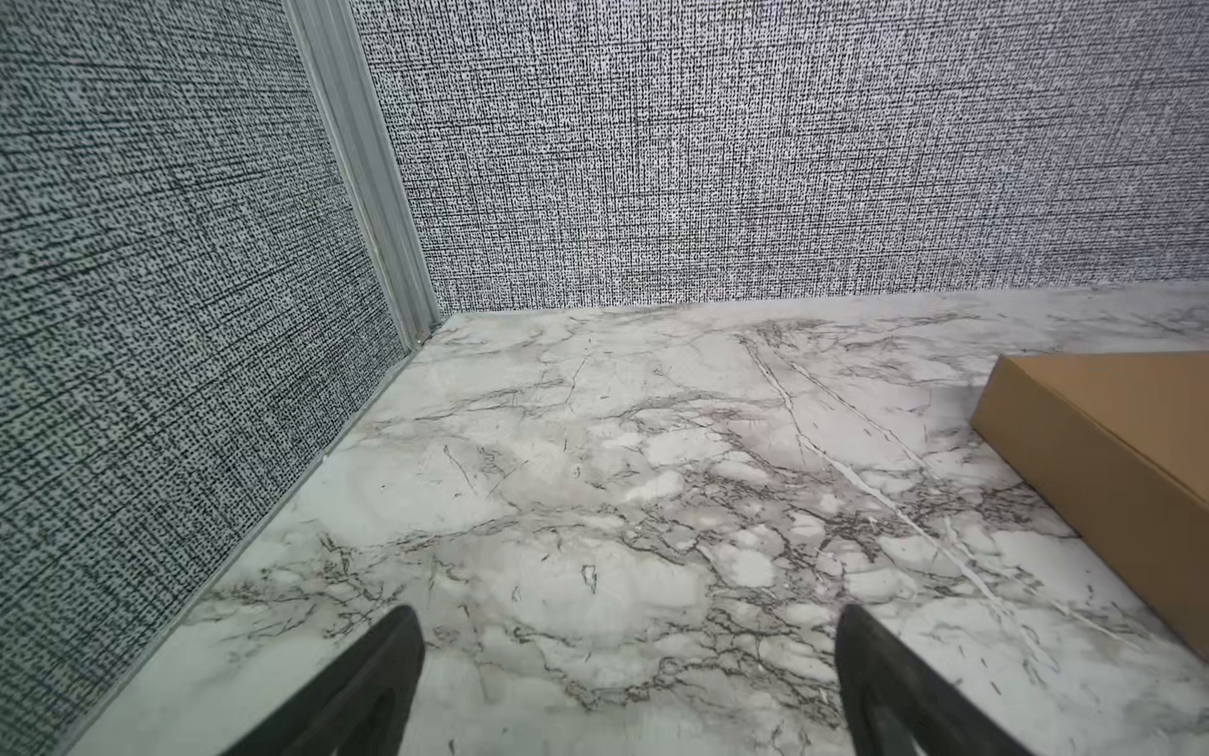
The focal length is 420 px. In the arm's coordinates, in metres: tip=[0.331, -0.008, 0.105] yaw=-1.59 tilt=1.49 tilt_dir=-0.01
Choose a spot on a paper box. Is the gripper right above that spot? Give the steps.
Paper box: at (1112, 452)
Where the gripper would land: below the image
Offset right in the image ~ 0.232 m
Offset up in the image ~ 0.100 m
Image right, in the arm's axes = (cos(yaw), sin(yaw)) = (cos(-1.59), sin(-1.59)) = (-0.019, -1.000)
Image up, in the arm's axes = (-sin(yaw), cos(yaw)) = (1.000, -0.019)
Move = offset right * image right + offset up * image up = 0.232 * (-0.019, -1.000) + 0.100 * (1.000, -0.019) = (0.096, -0.234) m
New position = tip + move = (0.331, -0.008) + (0.096, -0.234) = (0.427, -0.242) m
Length of the move = sqrt(0.096**2 + (-0.234)**2) = 0.253 m
Lined up (within 0.02 m)? 0.253 >= 0.02, so no
